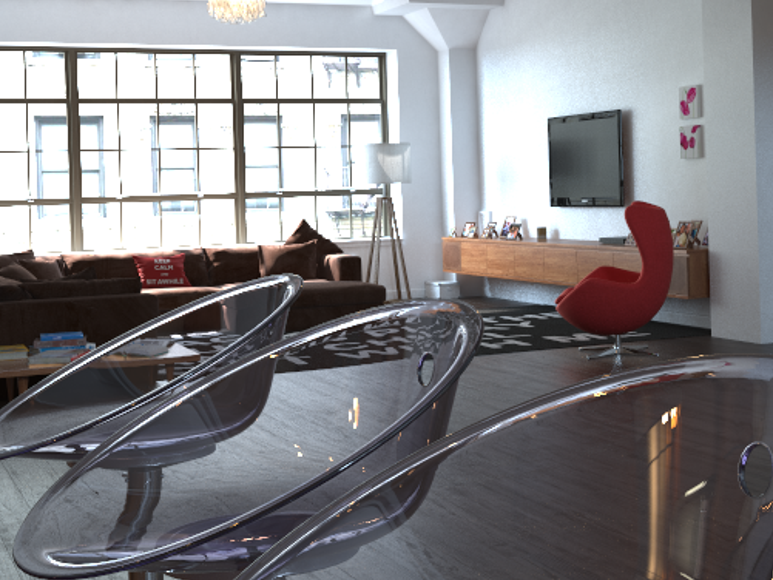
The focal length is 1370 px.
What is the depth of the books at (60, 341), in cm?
777.2
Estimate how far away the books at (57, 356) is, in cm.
738.2
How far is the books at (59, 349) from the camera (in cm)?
777.1
